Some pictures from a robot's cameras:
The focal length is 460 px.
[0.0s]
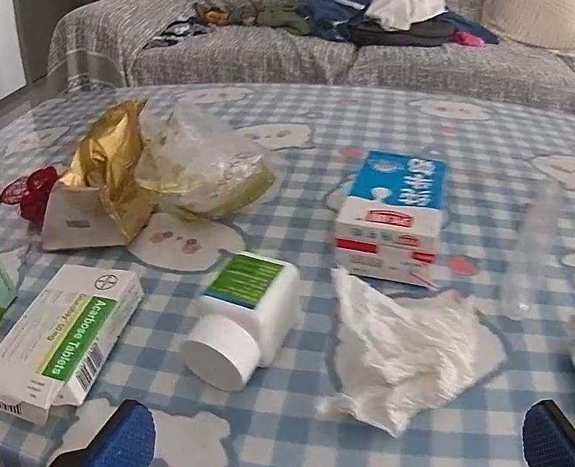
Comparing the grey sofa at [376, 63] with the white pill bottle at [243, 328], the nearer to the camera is the white pill bottle.
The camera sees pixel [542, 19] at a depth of 127.9 cm.
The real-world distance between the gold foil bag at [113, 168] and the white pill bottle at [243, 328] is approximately 20.7 cm.
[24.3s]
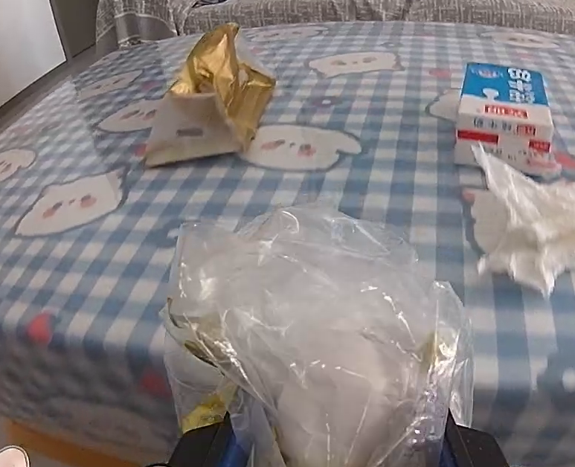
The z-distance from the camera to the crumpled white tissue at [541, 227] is 20.2 cm.
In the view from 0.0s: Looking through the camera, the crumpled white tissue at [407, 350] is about 21.4 cm away.
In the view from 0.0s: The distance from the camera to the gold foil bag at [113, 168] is 35.5 cm.
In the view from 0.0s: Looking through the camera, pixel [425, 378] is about 20.2 cm away.
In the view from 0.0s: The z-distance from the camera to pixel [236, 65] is 116.2 cm.
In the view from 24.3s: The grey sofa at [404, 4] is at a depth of 105.9 cm.
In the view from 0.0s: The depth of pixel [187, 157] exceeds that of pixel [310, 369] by 9.0 cm.
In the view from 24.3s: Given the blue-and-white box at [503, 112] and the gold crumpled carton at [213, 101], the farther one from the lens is the gold crumpled carton.
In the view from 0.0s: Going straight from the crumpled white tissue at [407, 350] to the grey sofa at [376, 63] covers 101.0 cm.
